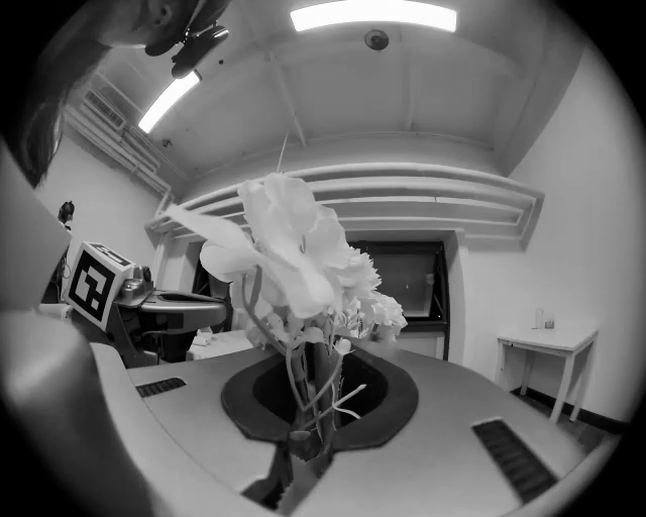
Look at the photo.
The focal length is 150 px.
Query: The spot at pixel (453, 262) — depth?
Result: About 1.18 m
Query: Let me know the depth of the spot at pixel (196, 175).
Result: About 2.10 m
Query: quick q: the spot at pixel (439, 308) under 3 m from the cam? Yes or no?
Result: Yes
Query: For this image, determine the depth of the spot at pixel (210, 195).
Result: About 1.24 m
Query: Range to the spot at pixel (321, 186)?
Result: About 1.19 m
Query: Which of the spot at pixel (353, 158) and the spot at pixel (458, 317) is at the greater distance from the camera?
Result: The spot at pixel (353, 158)
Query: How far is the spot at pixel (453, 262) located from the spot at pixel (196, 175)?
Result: About 4.00 m
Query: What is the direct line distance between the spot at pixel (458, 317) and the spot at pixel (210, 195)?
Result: About 2.56 m
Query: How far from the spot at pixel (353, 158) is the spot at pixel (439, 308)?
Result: About 1.90 m
